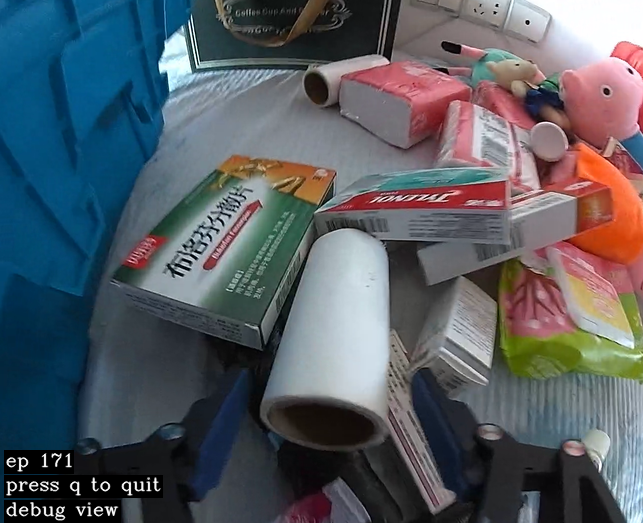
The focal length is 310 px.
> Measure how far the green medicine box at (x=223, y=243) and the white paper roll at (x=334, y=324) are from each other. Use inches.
2.8 inches
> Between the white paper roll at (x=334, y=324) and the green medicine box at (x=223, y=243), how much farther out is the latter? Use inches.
1.5 inches
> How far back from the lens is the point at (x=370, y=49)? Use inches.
12.1 inches
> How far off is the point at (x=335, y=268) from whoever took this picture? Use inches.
5.2 inches
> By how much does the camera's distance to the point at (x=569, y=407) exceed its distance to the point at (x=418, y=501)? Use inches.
1.4 inches
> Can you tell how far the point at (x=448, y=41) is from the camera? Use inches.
15.5 inches
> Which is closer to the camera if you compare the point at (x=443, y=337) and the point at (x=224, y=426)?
the point at (x=224, y=426)
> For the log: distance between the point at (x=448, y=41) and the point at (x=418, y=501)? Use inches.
23.3 inches
